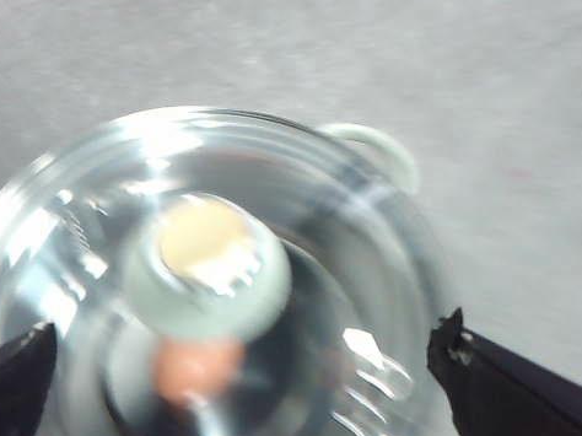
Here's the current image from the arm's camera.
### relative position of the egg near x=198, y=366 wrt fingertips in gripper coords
2.8 cm to the left, 12.1 cm down, 16.5 cm forward.

